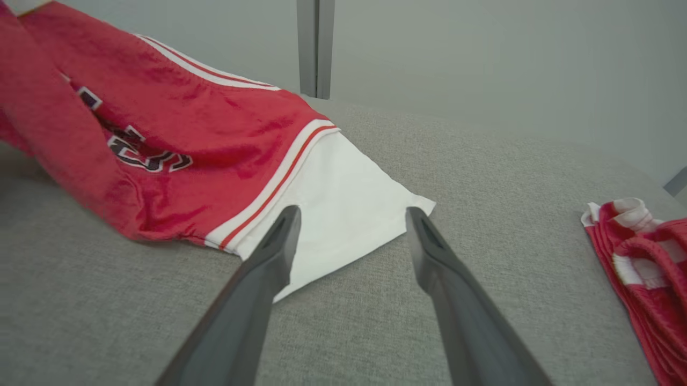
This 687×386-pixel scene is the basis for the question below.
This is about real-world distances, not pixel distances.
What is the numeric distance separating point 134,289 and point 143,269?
1.2cm

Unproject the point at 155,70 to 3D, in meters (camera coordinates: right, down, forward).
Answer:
(-0.146, -0.095, 0.203)

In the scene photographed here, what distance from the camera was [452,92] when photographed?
596 millimetres

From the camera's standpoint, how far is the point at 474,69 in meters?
0.557

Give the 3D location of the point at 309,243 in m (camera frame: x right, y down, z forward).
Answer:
(-0.021, 0.034, 0.171)

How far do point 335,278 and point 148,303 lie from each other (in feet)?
0.333

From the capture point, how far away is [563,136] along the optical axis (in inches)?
24.13

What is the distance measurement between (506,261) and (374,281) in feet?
0.311

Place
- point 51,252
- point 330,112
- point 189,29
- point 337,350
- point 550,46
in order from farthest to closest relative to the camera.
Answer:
1. point 189,29
2. point 550,46
3. point 330,112
4. point 51,252
5. point 337,350

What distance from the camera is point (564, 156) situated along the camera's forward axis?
0.995 feet

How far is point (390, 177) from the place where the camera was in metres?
0.230

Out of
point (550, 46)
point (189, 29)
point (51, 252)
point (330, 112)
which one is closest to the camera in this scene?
point (51, 252)

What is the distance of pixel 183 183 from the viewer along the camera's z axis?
0.619ft

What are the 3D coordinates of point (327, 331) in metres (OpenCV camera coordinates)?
(-0.008, 0.073, 0.137)

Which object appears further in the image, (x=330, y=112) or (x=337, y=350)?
(x=330, y=112)

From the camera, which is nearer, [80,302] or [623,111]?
[80,302]

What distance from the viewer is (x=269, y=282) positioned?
76 mm

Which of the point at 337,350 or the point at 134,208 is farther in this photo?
the point at 134,208

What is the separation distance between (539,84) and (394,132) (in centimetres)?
46.9

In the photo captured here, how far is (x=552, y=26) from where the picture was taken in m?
0.481

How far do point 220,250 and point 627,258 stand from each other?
0.269 m

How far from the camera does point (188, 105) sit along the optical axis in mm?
215

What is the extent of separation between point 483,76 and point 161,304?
659mm
